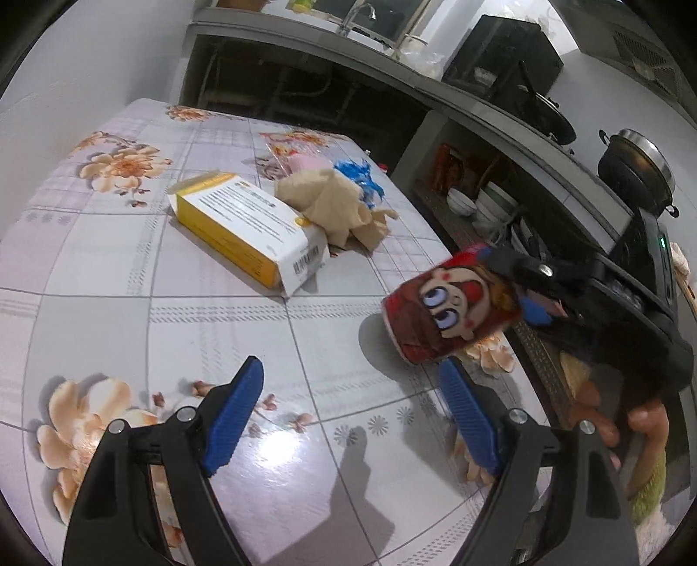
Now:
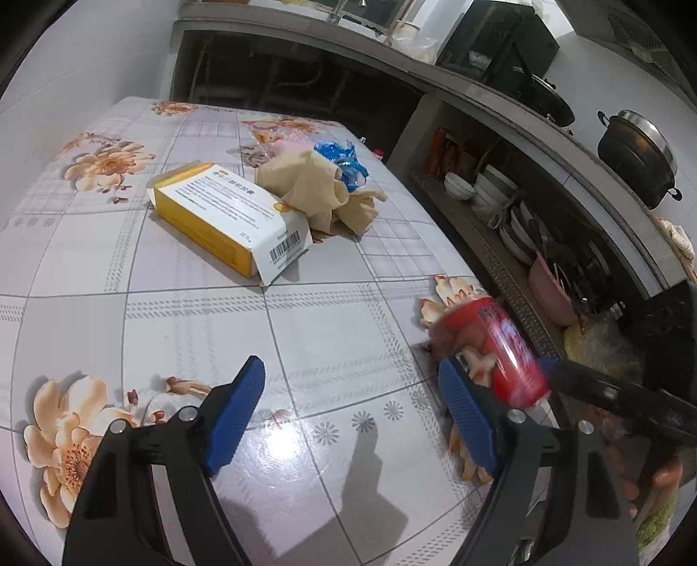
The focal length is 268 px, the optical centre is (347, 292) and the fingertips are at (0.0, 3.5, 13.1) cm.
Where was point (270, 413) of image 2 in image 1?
[294, 417]
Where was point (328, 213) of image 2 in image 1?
[346, 231]
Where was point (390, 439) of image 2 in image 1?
[401, 442]
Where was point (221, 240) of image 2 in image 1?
[245, 250]
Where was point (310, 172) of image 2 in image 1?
[333, 191]
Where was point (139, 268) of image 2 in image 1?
[162, 273]
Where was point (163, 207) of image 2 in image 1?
[185, 214]
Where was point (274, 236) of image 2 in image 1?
[297, 250]
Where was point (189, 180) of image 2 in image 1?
[212, 189]
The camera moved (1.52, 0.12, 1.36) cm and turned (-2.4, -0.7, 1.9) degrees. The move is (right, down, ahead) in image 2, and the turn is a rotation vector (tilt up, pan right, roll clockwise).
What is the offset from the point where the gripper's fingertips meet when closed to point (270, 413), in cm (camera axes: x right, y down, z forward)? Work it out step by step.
In image 1: (294, 417)
Lens distortion: too large to triangulate
Depth by eye ≈ 13.3 cm
Right of the camera ≈ -4.3 cm
Down from the camera ≈ 6.7 cm
From the fingertips = (right, down, depth) - fingertips = (-4.3, 6.7, 13.3) - (0.0, 3.5, 13.1) = (-4.3, 3.2, 0.2) cm
Between the fingers? no
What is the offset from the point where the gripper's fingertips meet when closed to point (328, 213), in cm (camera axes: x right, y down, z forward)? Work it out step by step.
In image 1: (346, 231)
Lens distortion: small
Without the rotation = (346, 231) rotated by (2.4, 0.7, -1.9) degrees = (347, 219)
Shift in x = 347 - 328 = 19 px
Pixels from centre = 347 - 347 = 0 px
Depth = (focal length × move right - pixels from centre × move ahead) / shift = (268 × 1.52 - 0 × 1.36) / 19 = (407.36 - 0) / 19 = 407.36 / 19 = 21.4 cm
Right of the camera ≈ -1.6 cm
Down from the camera ≈ -6.5 cm
From the fingertips = (right, down, depth) - fingertips = (-1.6, -6.5, 21.4) - (0.0, 3.5, 13.1) = (-1.6, -10.0, 8.3) cm
Between the fingers? no
